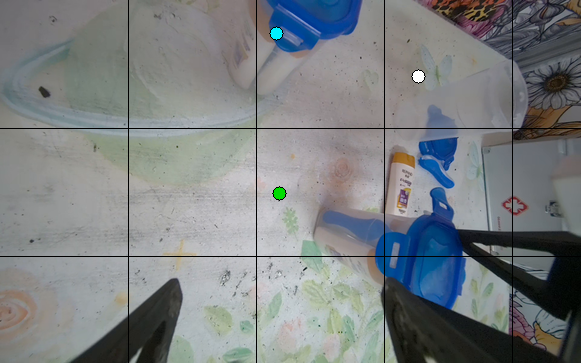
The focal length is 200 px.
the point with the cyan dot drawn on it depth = 137 mm
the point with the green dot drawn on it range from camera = 276 mm
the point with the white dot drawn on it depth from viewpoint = 397 mm
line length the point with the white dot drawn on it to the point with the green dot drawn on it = 360 mm
